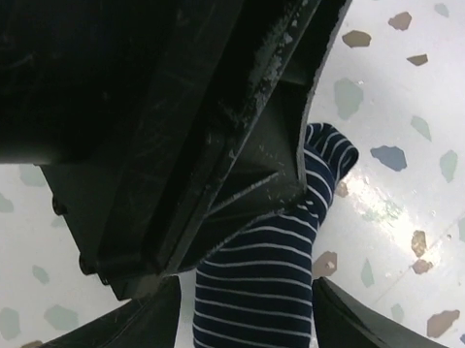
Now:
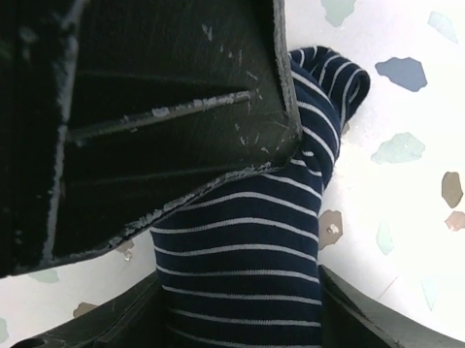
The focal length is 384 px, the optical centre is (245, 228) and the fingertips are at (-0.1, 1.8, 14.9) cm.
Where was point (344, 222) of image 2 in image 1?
[338, 260]
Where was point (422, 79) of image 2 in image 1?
[403, 162]
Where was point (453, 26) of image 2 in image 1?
[429, 128]
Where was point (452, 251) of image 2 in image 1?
[416, 288]
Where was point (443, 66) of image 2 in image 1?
[419, 155]
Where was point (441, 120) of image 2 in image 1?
[414, 193]
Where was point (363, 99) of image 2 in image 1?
[352, 166]
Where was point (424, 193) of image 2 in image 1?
[398, 244]
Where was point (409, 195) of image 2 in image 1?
[387, 245]
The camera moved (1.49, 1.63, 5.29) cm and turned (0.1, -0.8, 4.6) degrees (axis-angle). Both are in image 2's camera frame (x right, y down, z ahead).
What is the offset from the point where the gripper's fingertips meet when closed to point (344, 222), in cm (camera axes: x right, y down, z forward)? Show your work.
In image 1: (338, 260)
Lens distortion: small
With the camera's turn undone = (338, 260) rotated by (-0.1, 0.8, -4.6) degrees = (346, 253)
Parallax in y = 253 - 222 = 31 px
Pixels from centre = 253 - 228 = 25 px
Depth = (focal length * move down - pixels from centre * move ahead) / parallax = (384 * 1.63 - 25 * 5.29) / 31 = (625.92 - 132.25) / 31 = 493.67 / 31 = 15.9 cm
Right of the camera = (x - centre x) * depth / focal length = (344 - 245) * 15.9 / 384 = 4.1 cm
Down from the camera = (y - centre y) * depth / focal length = (222 - 228) * 15.9 / 384 = -0.2 cm
Offset = (right, down, depth) - fingertips = (4.1, -0.2, 15.9) - (-0.1, 1.8, 14.9) = (4.2, -2.0, 1.0) cm
Between the fingers? no
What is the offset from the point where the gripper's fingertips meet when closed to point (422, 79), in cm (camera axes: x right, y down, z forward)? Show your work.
In image 1: (403, 162)
Lens distortion: small
With the camera's turn undone = (403, 162) rotated by (-0.1, 0.8, -4.6) degrees = (403, 150)
Parallax in y = 150 - 79 = 71 px
Pixels from centre = 150 - 228 = -78 px
Depth = (focal length * move down - pixels from centre * move ahead) / parallax = (384 * 1.63 - (-78) * 5.29) / 71 = (625.92 - (-412.62)) / 71 = 1038.54 / 71 = 14.6 cm
Right of the camera: about 6.8 cm
Down from the camera: about -5.8 cm
Offset = (right, down, depth) - fingertips = (6.8, -5.8, 14.6) - (-0.1, 1.8, 14.9) = (6.9, -7.6, -0.3) cm
Between the fingers? no
